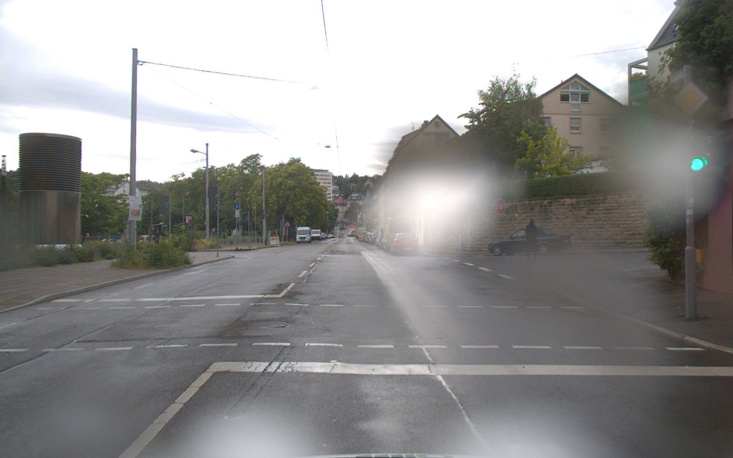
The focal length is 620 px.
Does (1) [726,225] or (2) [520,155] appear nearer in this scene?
(1) [726,225]

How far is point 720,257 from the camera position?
43.0 ft

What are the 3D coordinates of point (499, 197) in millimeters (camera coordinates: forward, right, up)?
(38913, 8038, 1694)

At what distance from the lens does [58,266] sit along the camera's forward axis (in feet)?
78.6

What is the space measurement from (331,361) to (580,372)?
2846 millimetres

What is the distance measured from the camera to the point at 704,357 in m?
7.82

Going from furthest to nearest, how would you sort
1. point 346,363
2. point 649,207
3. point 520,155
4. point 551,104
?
1. point 551,104
2. point 520,155
3. point 649,207
4. point 346,363

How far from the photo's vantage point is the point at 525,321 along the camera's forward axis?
1065cm

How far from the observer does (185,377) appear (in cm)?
654

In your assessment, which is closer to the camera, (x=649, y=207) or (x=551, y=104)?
(x=649, y=207)

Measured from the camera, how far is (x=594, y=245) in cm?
3439

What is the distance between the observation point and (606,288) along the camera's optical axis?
1534cm

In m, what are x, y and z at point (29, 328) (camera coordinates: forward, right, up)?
(10.16, -5.65, -1.63)

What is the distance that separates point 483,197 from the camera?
39.8 metres

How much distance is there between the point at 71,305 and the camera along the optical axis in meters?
13.2

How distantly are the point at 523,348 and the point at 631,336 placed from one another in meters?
2.16

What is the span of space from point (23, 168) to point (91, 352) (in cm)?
2332

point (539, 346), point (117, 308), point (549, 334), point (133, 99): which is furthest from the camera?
point (133, 99)

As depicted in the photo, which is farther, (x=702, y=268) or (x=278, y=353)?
(x=702, y=268)

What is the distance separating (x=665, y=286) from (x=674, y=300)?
2164mm

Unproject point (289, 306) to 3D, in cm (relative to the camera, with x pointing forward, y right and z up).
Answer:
(1229, -166, -154)

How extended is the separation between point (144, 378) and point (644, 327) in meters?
7.74

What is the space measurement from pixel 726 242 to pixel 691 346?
17.8 ft
